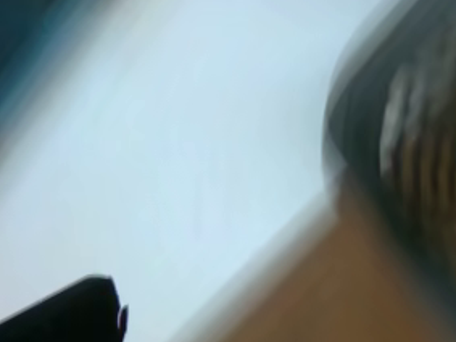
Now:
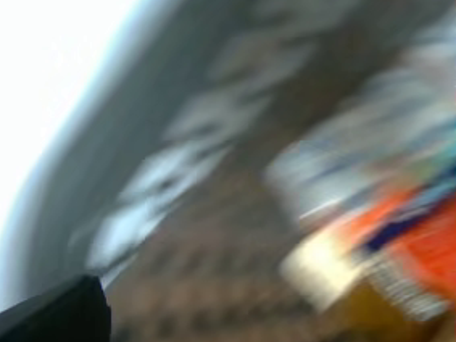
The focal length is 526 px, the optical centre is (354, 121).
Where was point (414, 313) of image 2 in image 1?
out of view
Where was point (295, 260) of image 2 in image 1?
out of view
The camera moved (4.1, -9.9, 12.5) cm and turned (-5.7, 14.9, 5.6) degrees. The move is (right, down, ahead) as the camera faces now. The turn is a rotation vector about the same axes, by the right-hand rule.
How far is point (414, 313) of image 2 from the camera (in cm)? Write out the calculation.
Match in image 1: out of view, so can't triangulate
Depth ≈ 33.5 cm
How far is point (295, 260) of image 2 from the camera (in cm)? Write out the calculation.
Match in image 1: out of view, so can't triangulate
Depth ≈ 34.3 cm
